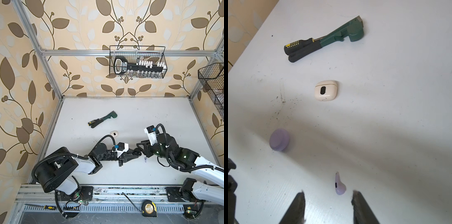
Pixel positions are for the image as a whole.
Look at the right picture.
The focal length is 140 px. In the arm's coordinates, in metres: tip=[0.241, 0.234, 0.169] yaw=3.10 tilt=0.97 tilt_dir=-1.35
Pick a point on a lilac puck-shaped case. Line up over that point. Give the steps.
Lilac puck-shaped case: pixel (279, 139)
Going straight down, the gripper lands at: (360, 195)
Offset right in the image ≈ -0.162 m
Offset up in the image ≈ 0.102 m
Image right, in the arm's axes = (cos(yaw), sin(yaw)) = (cos(3.10), sin(3.10)) = (-0.999, 0.042)
Image up, in the arm's axes = (-sin(yaw), cos(yaw)) = (-0.042, -0.999)
Move = offset right × image right + offset up × image up = -0.162 × (-0.999, 0.042) + 0.102 × (-0.042, -0.999) = (0.158, -0.109) m
Target = tip + move = (0.241, 0.234) + (0.158, -0.109) = (0.399, 0.125) m
Length of the move = √(0.158² + (-0.109)²) = 0.192 m
Lined up to begin with (within 0.02 m)? 0.192 ≥ 0.02, so no
